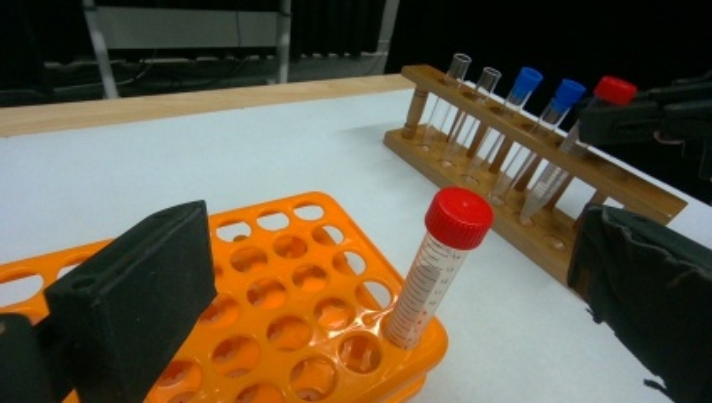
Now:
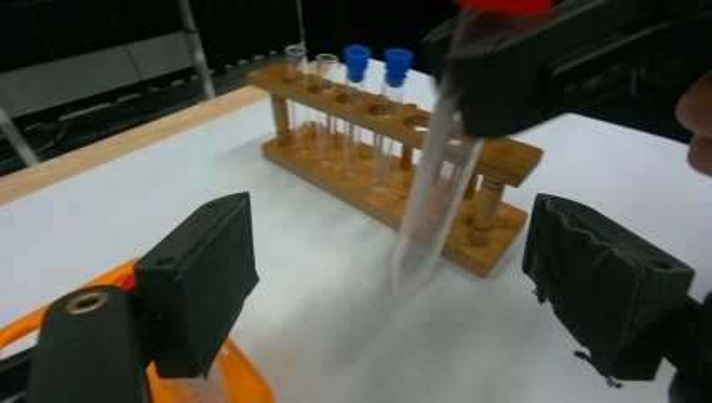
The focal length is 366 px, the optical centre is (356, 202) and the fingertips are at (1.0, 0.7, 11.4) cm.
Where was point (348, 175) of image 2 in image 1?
[466, 180]
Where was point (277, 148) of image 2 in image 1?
[401, 139]
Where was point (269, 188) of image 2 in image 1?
[388, 172]
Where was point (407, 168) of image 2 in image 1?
[521, 189]
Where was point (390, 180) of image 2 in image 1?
[506, 195]
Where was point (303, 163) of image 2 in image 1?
[425, 158]
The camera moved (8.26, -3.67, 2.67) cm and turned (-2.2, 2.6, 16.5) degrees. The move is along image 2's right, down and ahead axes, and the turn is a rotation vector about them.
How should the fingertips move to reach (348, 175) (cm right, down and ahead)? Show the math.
Match in image 1: (466, 180)
Lens distortion: small
Corrected for the turn = (466, 180) rotated by (2.2, -2.6, -16.5) degrees = (436, 139)
Parallax in x = 436 − 348 = 88 px
Pixels from centre = 436 − 356 = 80 px
Depth = (focal length × move right − pixels from centre × move ahead) ÷ parallax = (366 × 8.26 − 80 × 2.67) ÷ 88 = (3023.16 − 213.6) ÷ 88 = 2809.56 ÷ 88 = 31.9 cm
Right of the camera = (x − centre x) × depth ÷ focal length = (348 − 356) × 31.9 ÷ 366 = -0.7 cm
Down from the camera = (y − centre y) × depth ÷ focal length = (175 − 202) × 31.9 ÷ 366 = -2.4 cm
From the fingertips = (right, down, depth) − fingertips = (-0.7, -2.4, 31.9) − (1.0, 0.7, 11.4) = (-1.7, -3.1, 20.5) cm
Is that point where the fingertips would close? no
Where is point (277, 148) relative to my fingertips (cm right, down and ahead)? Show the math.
Match in image 1: (401, 139)
Lens distortion: small
Corrected for the turn = (401, 139) rotated by (2.2, -2.6, -16.5) degrees = (363, 117)
Parallax in x = 363 − 277 = 86 px
Pixels from centre = 363 − 356 = 7 px
Depth = (focal length × move right − pixels from centre × move ahead) ÷ parallax = (366 × 8.26 − 7 × 2.67) ÷ 86 = (3023.16 − 18.69) ÷ 86 = 3004.47 ÷ 86 = 34.9 cm
Right of the camera = (x − centre x) × depth ÷ focal length = (277 − 356) × 34.9 ÷ 366 = -7.5 cm
Down from the camera = (y − centre y) × depth ÷ focal length = (148 − 202) × 34.9 ÷ 366 = -5.1 cm
From the fingertips = (right, down, depth) − fingertips = (-7.5, -5.1, 34.9) − (1.0, 0.7, 11.4) = (-8.5, -5.8, 23.5) cm
Is that point where the fingertips would close? no
